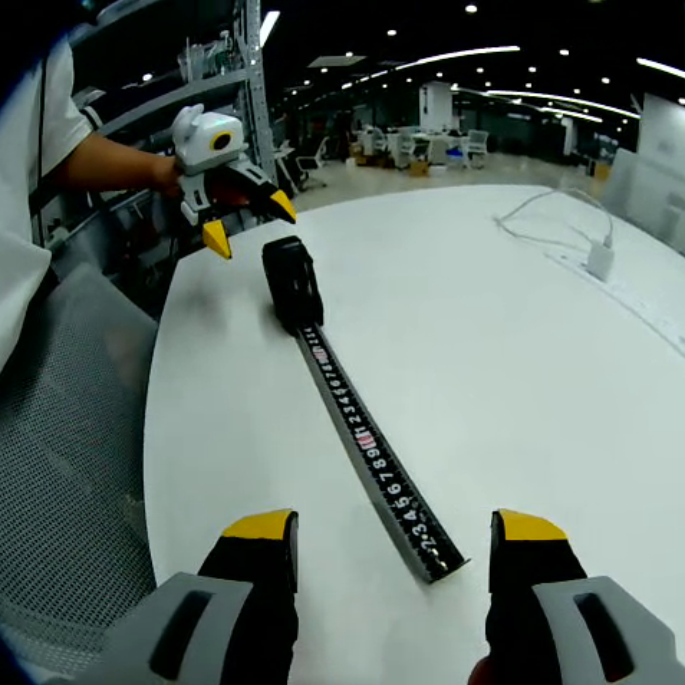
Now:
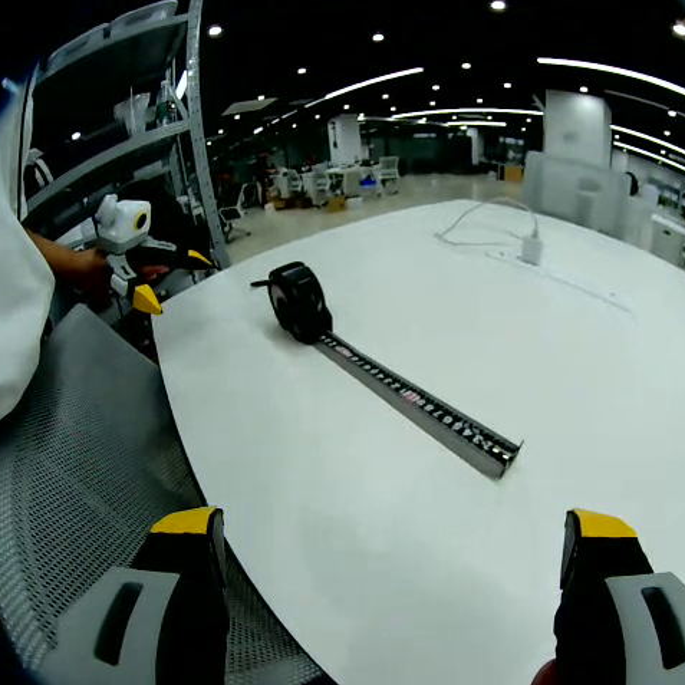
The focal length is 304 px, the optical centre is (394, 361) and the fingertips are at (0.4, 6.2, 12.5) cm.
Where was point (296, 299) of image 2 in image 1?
[282, 282]
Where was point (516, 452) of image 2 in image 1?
[461, 564]
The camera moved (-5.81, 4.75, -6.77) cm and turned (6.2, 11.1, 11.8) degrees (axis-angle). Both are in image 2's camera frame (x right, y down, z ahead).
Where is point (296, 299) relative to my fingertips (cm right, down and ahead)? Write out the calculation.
Match in image 1: (282, 282)
Lens distortion: small
With the camera's turn undone = (282, 282) rotated by (-6.2, -11.1, -11.8) degrees = (200, 343)
Shift in x = 200 − 296 = -96 px
Pixels from centre = 200 − 394 = -194 px
Depth = (focal length × move right − pixels from centre × move ahead) ÷ shift = (304 × (-5.81) − (-194) × (-6.77)) ÷ (-96) = (-1766.24 − 1313.38) ÷ (-96) = -3079.62 ÷ (-96) = 32.1 cm
Right of the camera ≈ -10.9 cm
Down from the camera ≈ -6.9 cm
Offset = (right, down, depth) − fingertips = (-10.9, -6.9, 32.1) − (0.4, 6.2, 12.5) = (-11.3, -13.1, 19.6) cm
Between the fingers? no
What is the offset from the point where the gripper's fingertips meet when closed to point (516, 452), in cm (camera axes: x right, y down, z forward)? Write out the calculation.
Match in image 1: (461, 564)
Lens distortion: too large to triangulate
Estimated depth ≈ 20.4 cm
Right of the camera ≈ 8.9 cm
Down from the camera ≈ 6.7 cm
Offset = (right, down, depth) − fingertips = (8.9, 6.7, 20.4) − (0.4, 6.2, 12.5) = (8.5, 0.5, 7.9) cm
Between the fingers? no
